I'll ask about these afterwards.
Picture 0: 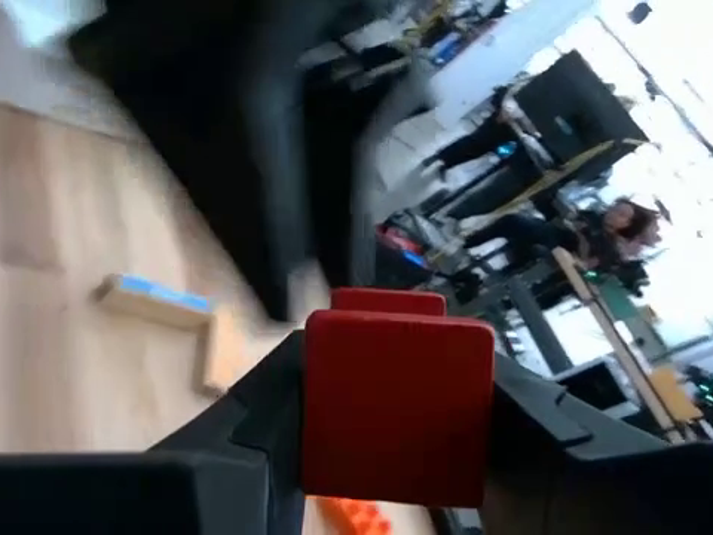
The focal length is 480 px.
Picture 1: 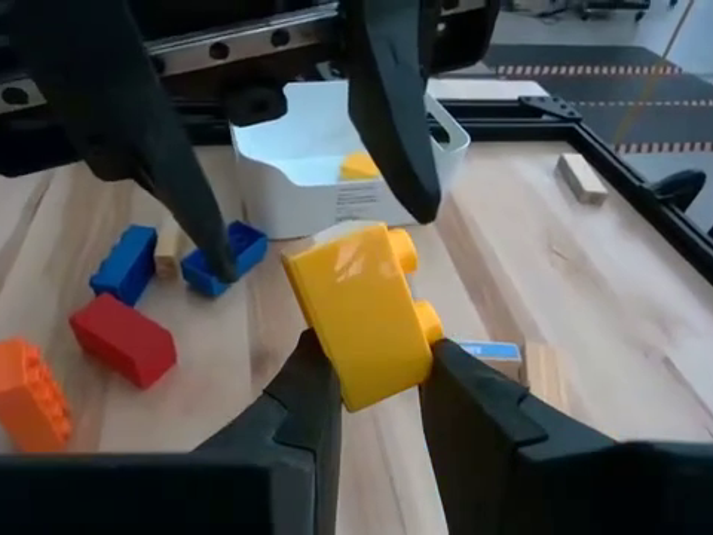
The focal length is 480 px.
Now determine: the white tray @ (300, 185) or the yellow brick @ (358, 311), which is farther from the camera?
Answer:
the white tray
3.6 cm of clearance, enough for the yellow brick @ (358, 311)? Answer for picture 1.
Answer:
yes
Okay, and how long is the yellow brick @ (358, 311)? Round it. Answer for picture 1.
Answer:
3 cm
